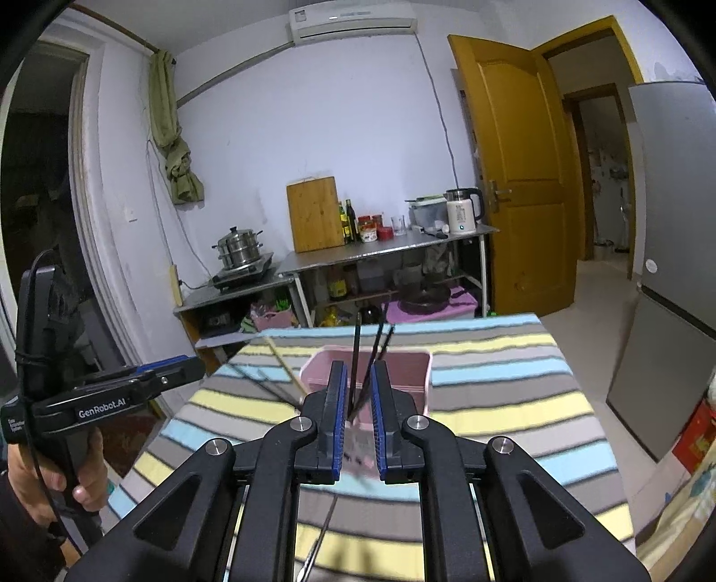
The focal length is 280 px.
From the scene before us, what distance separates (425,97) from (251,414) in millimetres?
1935

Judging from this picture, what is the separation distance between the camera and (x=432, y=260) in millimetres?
1670

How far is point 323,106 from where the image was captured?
1417mm

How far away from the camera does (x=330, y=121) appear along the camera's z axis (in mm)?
1463

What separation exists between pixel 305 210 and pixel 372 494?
5.214 feet

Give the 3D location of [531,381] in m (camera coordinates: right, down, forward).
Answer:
(0.280, 0.128, 0.362)

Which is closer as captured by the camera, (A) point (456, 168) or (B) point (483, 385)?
(B) point (483, 385)

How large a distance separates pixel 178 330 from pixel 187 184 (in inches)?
35.95

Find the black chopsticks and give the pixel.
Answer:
(373, 353)

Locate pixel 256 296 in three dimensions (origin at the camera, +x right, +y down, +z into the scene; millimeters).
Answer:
(-547, -23, 1453)

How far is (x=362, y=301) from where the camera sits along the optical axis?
5.861 feet

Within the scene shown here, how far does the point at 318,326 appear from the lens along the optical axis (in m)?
1.701

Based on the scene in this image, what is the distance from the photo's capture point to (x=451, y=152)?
156.4 cm

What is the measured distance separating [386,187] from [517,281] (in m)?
1.031

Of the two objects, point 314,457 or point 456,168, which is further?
point 456,168

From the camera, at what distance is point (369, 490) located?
27.6 cm

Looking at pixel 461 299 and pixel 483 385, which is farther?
pixel 461 299

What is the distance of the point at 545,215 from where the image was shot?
140.8cm
